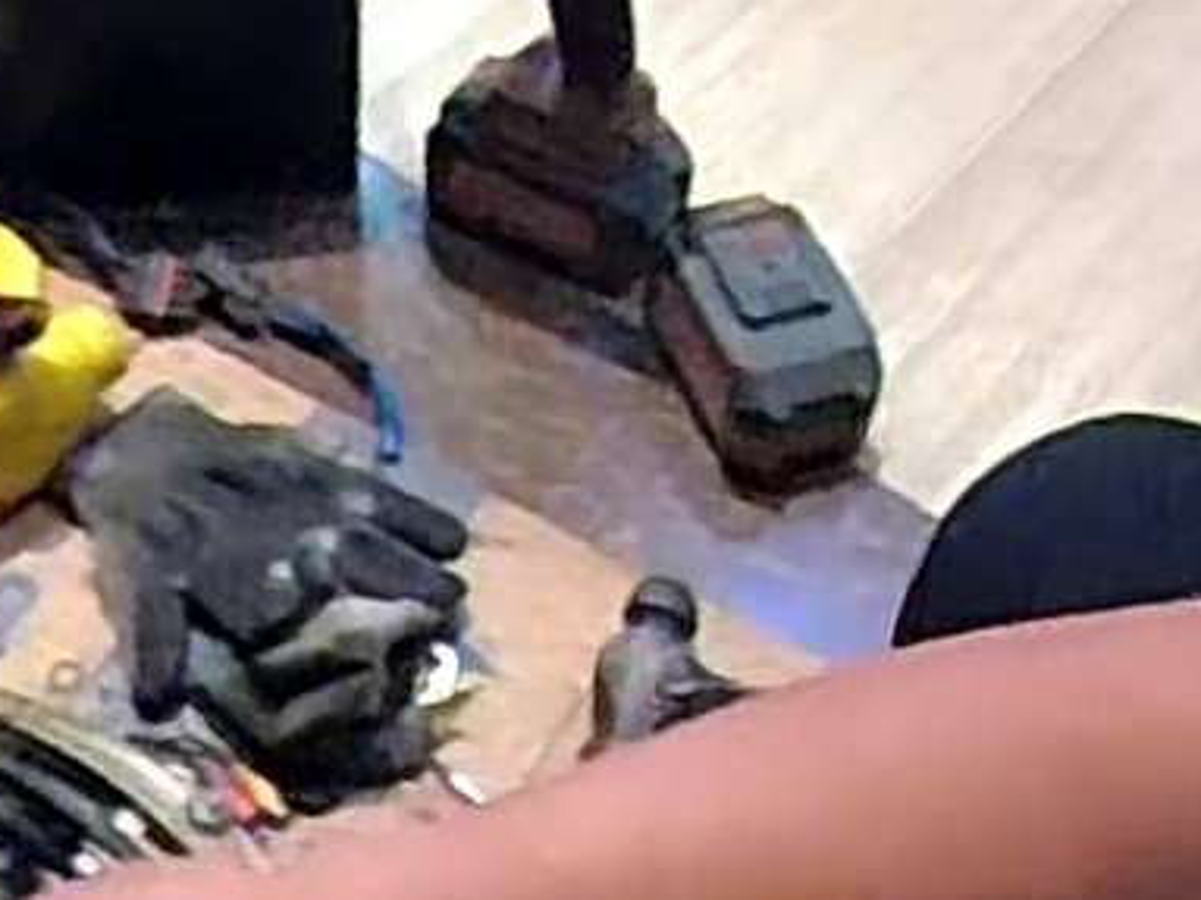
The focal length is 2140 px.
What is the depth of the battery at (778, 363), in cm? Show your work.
Edge pixels: (691, 208), (840, 474)
Actual size ~ 15.1 cm
Apparent size = sqrt((840 - 691)**2 + (474 - 208)**2) = 305 px
Distance from the camera = focal length * actual size / apparent size = 2140 * 15.1 / 305 = 105.9 cm
